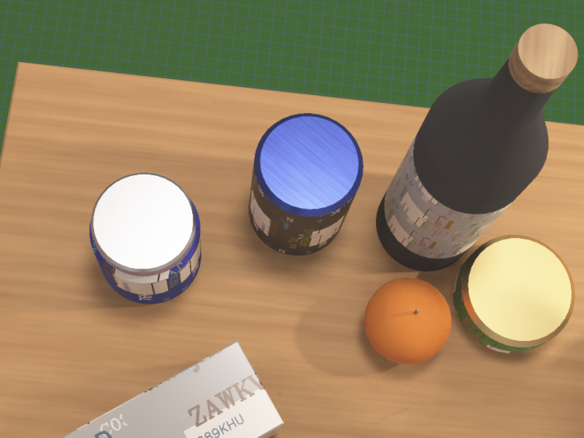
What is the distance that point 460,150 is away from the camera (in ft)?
1.899

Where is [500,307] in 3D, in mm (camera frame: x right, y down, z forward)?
(152, 65, 733)

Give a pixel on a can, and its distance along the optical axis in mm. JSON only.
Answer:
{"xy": [514, 294], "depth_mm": 737}

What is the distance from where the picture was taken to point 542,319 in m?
0.733

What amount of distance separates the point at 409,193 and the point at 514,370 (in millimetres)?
184

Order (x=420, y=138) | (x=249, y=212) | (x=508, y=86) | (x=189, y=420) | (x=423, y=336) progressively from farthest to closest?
(x=249, y=212) → (x=423, y=336) → (x=189, y=420) → (x=420, y=138) → (x=508, y=86)

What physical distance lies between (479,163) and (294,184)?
0.461 ft

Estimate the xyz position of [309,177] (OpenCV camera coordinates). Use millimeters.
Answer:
(11, -27, 671)

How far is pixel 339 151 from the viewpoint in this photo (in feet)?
2.224

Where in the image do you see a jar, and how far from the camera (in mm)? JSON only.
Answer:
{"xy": [146, 238], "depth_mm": 666}

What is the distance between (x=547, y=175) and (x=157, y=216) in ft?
1.061

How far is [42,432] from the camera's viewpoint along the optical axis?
716mm

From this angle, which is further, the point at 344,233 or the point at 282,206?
the point at 344,233

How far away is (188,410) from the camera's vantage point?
0.658 m

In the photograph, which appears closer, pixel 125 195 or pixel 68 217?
pixel 125 195

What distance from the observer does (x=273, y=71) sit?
1646 millimetres

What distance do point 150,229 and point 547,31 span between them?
11.62 inches

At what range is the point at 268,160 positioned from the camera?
672 mm

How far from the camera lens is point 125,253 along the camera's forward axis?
0.662 metres
